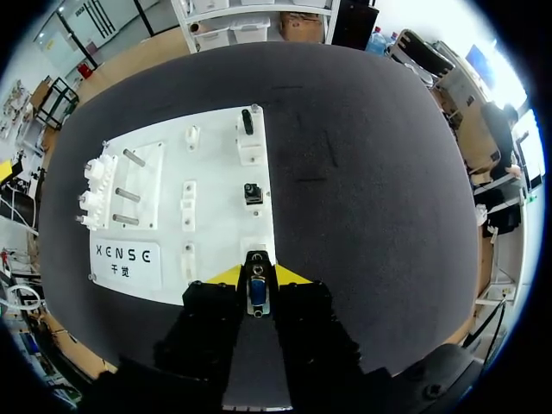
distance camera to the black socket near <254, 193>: 17.1 centimetres
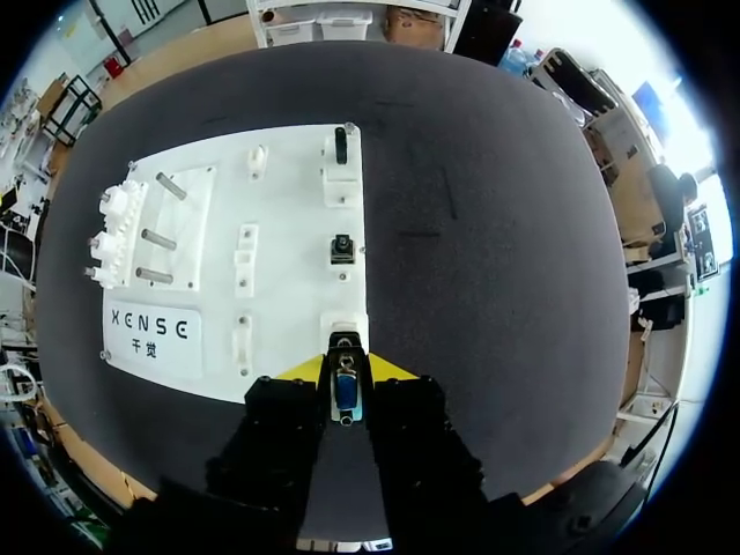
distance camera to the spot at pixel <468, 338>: 18.9 centimetres
